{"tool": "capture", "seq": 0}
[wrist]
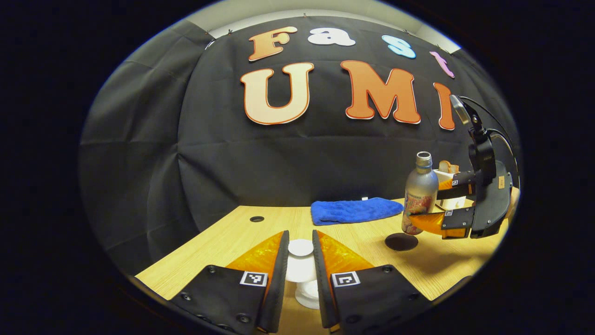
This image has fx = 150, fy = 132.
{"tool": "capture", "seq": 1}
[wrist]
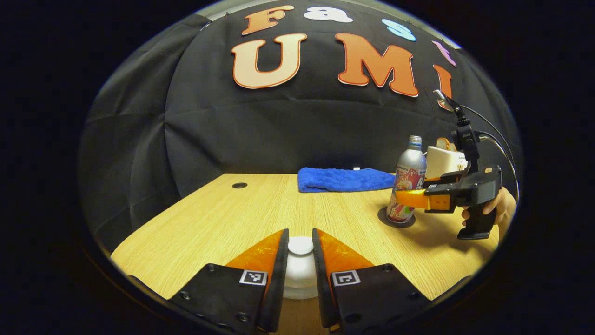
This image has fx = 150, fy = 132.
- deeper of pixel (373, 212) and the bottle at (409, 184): Pixel (373, 212).
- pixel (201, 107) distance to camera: 18.8 in.
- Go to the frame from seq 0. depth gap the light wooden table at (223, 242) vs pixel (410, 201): 5.0 in.
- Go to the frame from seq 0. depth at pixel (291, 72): 19.9 in.
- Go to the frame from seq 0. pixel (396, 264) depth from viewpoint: 7.9 in.
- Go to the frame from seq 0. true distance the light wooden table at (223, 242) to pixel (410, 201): 18.7 in.
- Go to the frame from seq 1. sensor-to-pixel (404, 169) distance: 8.7 in.
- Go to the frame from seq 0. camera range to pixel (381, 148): 20.7 in.
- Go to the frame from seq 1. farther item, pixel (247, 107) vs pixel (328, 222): Pixel (247, 107).
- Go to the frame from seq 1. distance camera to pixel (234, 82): 17.9 in.
